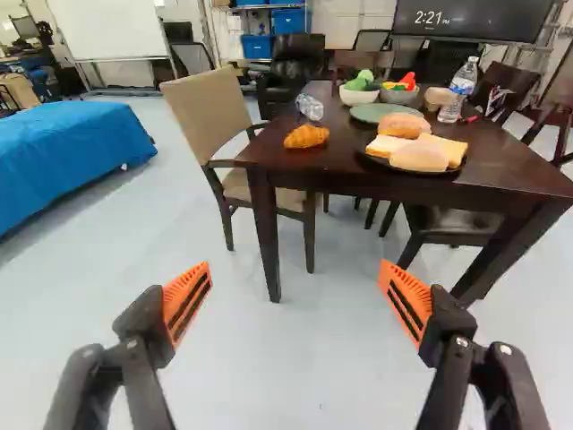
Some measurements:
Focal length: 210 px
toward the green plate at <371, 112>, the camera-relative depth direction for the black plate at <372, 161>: farther
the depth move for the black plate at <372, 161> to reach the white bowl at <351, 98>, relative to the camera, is farther
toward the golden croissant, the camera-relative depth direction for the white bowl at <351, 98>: closer
